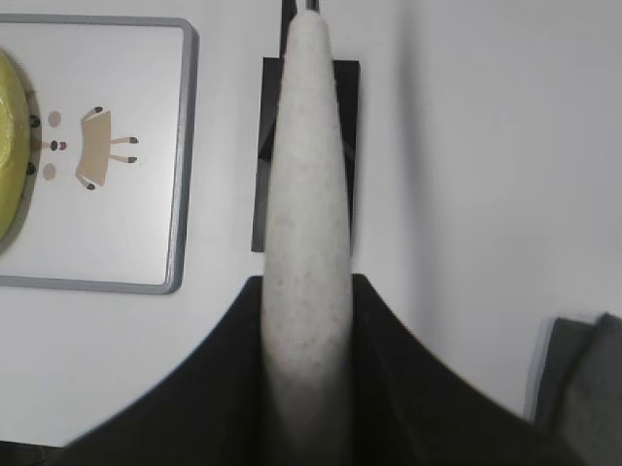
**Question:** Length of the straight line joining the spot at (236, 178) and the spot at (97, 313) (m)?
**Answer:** approx 0.152 metres

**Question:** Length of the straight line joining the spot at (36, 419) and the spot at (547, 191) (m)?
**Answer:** approx 0.434 metres

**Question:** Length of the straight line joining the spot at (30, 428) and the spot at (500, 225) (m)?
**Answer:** approx 0.396 metres

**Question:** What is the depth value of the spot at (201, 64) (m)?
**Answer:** About 0.392 metres from the camera.

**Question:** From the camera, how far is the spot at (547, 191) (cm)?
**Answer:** Maybe 37.1 centimetres.

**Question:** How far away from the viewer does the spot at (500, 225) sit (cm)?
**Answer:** It's roughly 37.1 centimetres from the lens.

